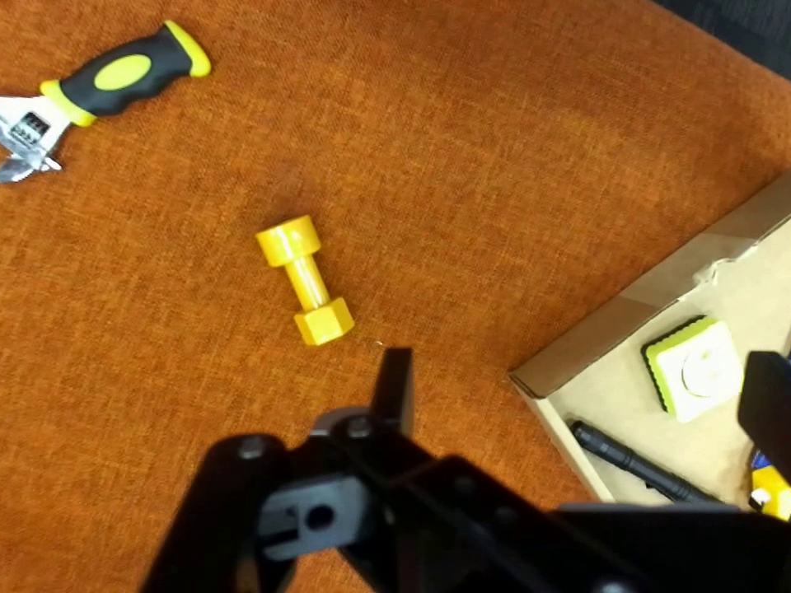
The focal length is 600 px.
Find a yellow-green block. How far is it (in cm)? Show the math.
Position in the image: (695, 369)
Edge pixels: (657, 388), (735, 349)
Size in the image = √((735 - 657)² + (388 - 349)²) = 87 px
True size ≈ 5.5 cm
Depth = focal length · true size / size in the image = 600 · 5.5 / 87 = 37.9 cm
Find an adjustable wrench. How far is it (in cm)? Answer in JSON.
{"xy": [81, 98], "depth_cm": 29.8}
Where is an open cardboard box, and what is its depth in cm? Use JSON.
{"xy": [683, 281], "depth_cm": 34.7}
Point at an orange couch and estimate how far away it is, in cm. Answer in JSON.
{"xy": [468, 189], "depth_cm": 35.7}
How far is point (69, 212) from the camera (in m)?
0.32
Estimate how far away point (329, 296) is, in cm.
34.8
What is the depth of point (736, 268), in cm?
39.6
